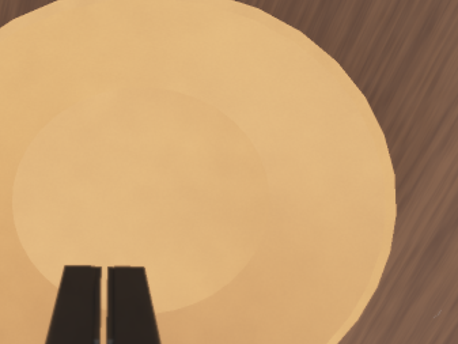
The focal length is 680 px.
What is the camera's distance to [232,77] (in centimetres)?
20.1

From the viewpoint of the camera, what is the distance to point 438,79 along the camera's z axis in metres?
0.222

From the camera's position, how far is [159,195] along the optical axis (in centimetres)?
22.1

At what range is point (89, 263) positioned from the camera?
0.229 meters
